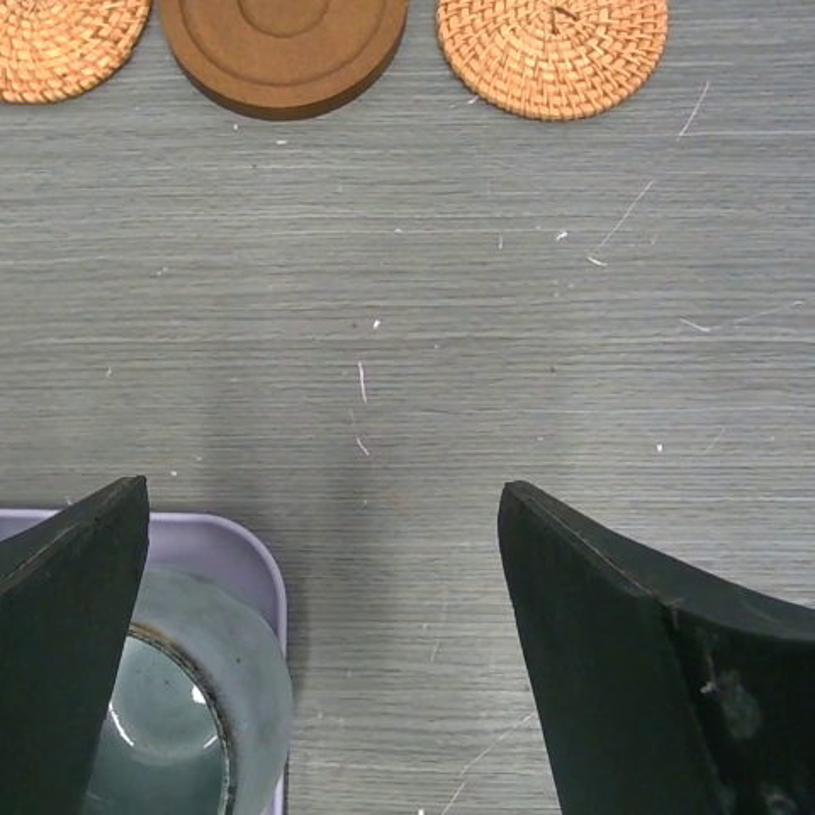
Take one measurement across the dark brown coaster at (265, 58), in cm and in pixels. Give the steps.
Actual span ≈ 9.1 cm
Edge pixels: (177, 60), (389, 60)
Span in pixels = 389 - 177 = 212 px
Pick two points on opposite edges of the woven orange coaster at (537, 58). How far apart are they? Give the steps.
Actual span ≈ 8.9 cm
Edge pixels: (449, 60), (657, 60)
Span in pixels = 657 - 449 = 208 px
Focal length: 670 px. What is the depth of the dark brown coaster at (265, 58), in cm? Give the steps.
Distance from the camera = focal length · actual span / span in pixels = 670 · 9.1 / 212 = 28.8 cm
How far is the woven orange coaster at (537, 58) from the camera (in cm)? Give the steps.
Distance from the camera = focal length · actual span / span in pixels = 670 · 8.9 / 208 = 28.7 cm
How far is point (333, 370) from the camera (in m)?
0.275
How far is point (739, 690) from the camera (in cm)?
6.2
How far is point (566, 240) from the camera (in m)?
0.278
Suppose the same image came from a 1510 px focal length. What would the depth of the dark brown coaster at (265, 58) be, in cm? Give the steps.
Distance from the camera = focal length · actual span / span in pixels = 1510 · 9.1 / 212 = 64.8 cm
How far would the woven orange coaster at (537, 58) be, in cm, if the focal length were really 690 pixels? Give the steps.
Distance from the camera = focal length · actual span / span in pixels = 690 · 8.9 / 208 = 29.5 cm
